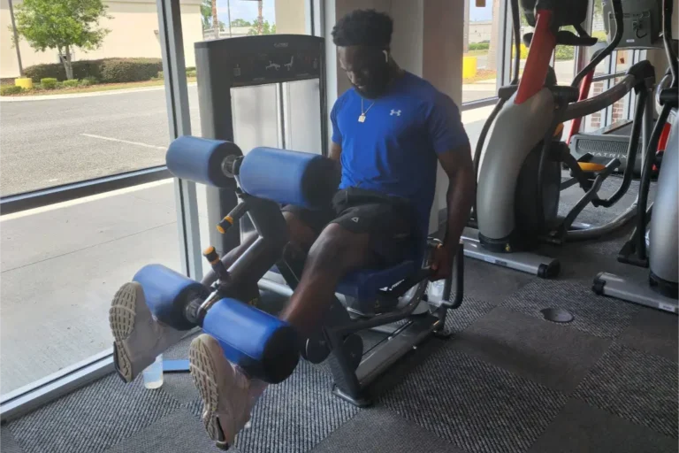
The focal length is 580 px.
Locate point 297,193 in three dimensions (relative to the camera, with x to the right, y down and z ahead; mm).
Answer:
(-105, -83, 1440)

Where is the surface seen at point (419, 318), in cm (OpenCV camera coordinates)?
(35, 41, 254)

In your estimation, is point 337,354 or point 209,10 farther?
point 209,10

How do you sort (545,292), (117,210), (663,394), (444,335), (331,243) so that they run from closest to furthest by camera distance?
(331,243) → (663,394) → (444,335) → (545,292) → (117,210)

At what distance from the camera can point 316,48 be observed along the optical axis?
8.91 ft

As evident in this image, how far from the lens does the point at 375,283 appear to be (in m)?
1.89

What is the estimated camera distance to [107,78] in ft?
8.23

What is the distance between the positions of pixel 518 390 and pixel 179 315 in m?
1.31

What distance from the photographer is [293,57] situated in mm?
2617

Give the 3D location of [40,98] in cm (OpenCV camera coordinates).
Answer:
(-123, -52, 237)

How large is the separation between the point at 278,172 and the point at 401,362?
1207 millimetres

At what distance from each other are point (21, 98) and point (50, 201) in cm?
44

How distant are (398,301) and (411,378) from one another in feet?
1.00

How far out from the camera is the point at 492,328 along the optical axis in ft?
8.65

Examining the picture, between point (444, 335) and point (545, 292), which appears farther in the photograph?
point (545, 292)

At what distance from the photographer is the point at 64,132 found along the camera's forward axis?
2.81 metres

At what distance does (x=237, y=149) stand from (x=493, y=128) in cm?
197

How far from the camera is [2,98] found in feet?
7.22

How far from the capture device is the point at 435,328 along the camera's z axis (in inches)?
99.8

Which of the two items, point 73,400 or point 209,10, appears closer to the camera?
point 73,400

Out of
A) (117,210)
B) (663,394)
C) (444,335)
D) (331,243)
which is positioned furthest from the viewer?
(117,210)

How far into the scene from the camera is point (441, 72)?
11.6ft

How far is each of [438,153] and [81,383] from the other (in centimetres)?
164
